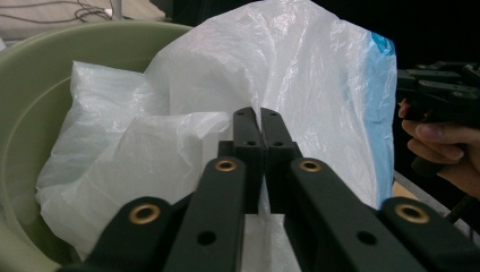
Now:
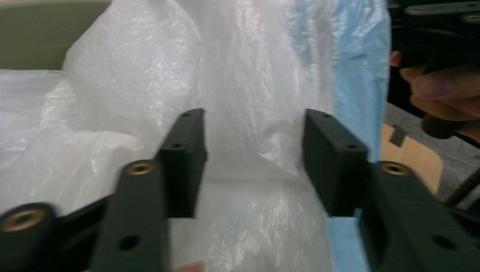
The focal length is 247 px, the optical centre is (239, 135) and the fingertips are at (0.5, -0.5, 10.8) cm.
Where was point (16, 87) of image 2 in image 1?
[115, 82]
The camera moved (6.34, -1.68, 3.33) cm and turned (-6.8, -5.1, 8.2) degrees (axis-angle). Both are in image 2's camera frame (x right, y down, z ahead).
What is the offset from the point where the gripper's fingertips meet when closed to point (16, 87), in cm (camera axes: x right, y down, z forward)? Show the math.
In image 1: (115, 82)
Lens distortion: small
Corrected for the turn = (115, 82) rotated by (6.8, 5.1, -8.2) degrees = (130, 70)
Shift in x = 130 - 16 = 114 px
Pixels from centre = 130 - 239 = -109 px
Depth = (focal length * move right - pixels from centre * move ahead) / shift = (247 * 6.34 - (-109) * 3.33) / 114 = (1565.98 - (-362.97)) / 114 = 1928.95 / 114 = 16.9 cm
Right of the camera: about -15.5 cm
Down from the camera: about -3.3 cm
Offset = (right, down, depth) - fingertips = (-15.5, -3.3, 16.9) - (0.5, -0.5, 10.8) = (-16.0, -2.8, 6.1) cm
Would closing now pinch that exact spot? no
